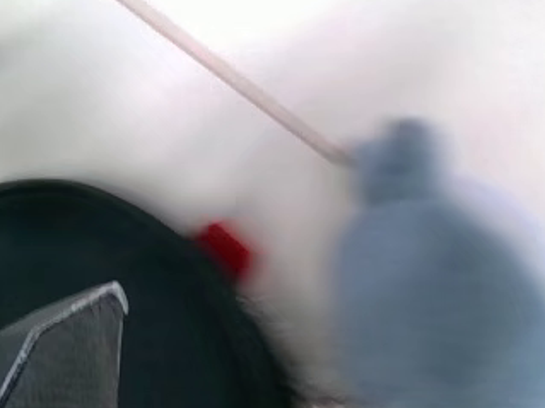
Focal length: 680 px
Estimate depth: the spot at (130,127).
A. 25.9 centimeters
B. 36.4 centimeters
A.
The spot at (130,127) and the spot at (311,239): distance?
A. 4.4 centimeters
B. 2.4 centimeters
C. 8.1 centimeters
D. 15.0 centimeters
C.
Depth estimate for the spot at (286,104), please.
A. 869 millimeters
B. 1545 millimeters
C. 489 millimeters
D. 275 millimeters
D.
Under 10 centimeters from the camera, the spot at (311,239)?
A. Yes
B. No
B.
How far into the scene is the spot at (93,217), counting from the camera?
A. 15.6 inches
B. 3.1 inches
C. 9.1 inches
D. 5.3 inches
C.
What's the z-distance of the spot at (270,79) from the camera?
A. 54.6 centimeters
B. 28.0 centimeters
B.
